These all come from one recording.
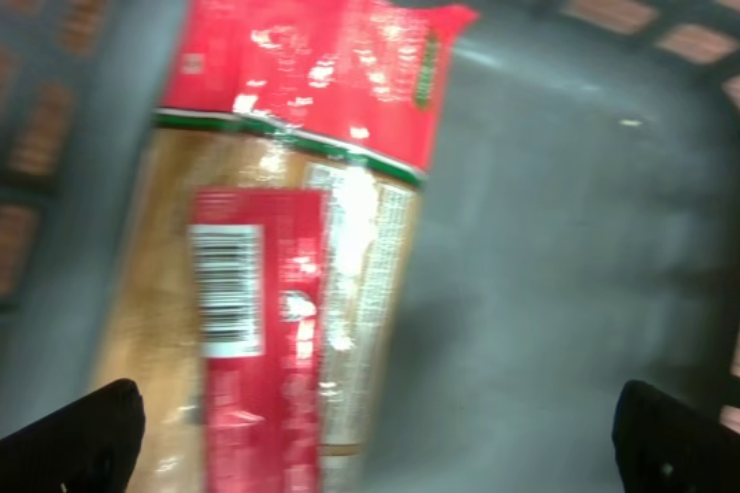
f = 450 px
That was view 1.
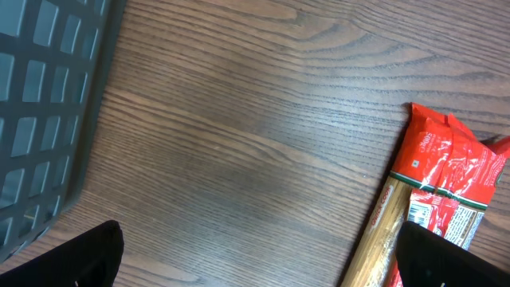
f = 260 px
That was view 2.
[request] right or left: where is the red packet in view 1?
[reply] Left
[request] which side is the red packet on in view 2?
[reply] Right
